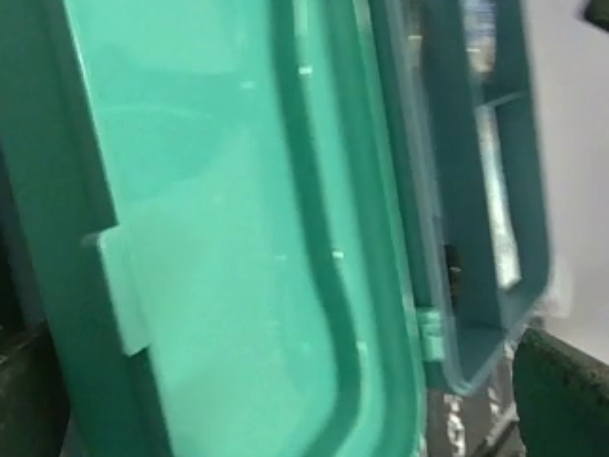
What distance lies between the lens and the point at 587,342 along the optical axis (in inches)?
34.19

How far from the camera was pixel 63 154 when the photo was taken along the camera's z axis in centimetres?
11.6

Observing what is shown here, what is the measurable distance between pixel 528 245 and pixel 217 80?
26.7cm

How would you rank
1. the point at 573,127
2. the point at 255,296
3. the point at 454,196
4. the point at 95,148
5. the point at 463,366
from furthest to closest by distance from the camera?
the point at 573,127 > the point at 454,196 > the point at 463,366 > the point at 255,296 > the point at 95,148

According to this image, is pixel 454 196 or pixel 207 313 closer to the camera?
pixel 207 313

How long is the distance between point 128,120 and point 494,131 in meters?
0.264

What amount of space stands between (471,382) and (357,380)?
74mm

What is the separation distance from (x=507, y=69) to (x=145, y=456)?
319 millimetres

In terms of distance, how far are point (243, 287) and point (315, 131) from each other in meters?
0.058

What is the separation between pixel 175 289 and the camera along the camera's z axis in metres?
0.172

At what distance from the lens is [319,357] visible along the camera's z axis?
23.5 centimetres

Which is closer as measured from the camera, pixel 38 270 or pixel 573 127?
pixel 38 270

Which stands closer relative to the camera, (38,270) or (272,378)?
(38,270)

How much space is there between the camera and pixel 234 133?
20.3cm

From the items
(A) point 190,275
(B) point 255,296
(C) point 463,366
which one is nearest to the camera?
(A) point 190,275

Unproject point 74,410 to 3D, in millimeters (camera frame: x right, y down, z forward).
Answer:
(-40, 32, 129)

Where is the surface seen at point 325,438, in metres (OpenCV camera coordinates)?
(0.007, 0.065, 0.229)

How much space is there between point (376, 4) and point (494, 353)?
16.1 cm

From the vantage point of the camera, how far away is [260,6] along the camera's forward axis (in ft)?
0.715

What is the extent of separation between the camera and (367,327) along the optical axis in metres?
0.254

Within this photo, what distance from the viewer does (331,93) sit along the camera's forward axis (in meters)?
0.243

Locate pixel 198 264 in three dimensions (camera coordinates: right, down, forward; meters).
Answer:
(-0.026, 0.009, 0.182)

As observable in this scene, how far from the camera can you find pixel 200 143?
0.187m
